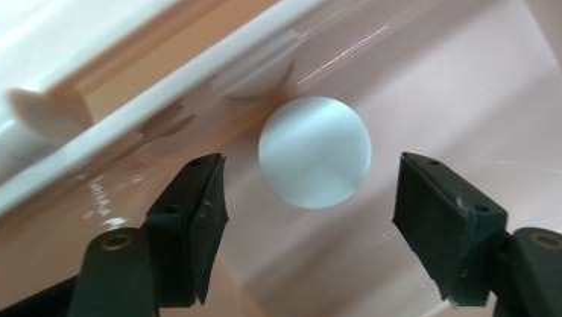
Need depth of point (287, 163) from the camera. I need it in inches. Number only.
4.6
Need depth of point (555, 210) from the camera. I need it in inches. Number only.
7.1
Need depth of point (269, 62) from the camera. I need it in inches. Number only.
6.4
